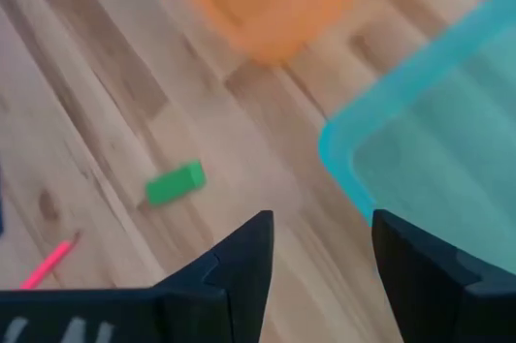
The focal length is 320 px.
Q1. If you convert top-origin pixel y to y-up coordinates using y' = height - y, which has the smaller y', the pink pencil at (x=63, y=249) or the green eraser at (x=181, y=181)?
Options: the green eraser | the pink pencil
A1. the pink pencil

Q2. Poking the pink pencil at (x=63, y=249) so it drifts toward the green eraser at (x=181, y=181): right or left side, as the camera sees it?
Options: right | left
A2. left

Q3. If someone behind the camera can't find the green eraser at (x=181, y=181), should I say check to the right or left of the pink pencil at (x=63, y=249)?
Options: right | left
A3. right

